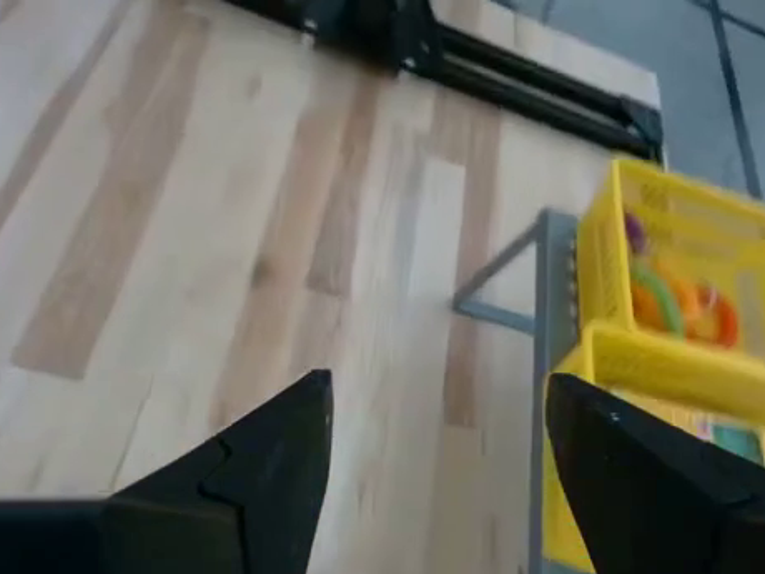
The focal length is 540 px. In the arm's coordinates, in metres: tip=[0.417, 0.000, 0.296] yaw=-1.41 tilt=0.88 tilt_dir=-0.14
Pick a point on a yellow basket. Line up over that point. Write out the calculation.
Yellow basket: at (735, 243)
Going straight down, the gripper lands at: (258, 520)
Offset right in the picture ≈ 0.263 m
Offset up in the picture ≈ 0.158 m
Picture right, in the arm's axes = (cos(yaw), sin(yaw)) = (cos(-1.41), sin(-1.41)) = (0.160, -0.987)
Picture up, in the arm's axes = (-sin(yaw), cos(yaw)) = (0.987, 0.160)
Move = offset right · picture right + offset up · picture up = 0.263 · (0.160, -0.987) + 0.158 · (0.987, 0.160) = (0.198, -0.234) m
New position = tip + move = (0.417, 0.000) + (0.198, -0.234) = (0.615, -0.234) m
Distance to move = √(0.198² + (-0.234)²) = 0.307 m
Lined up already (within 0.02 m)? 0.307 ≥ 0.02, so no
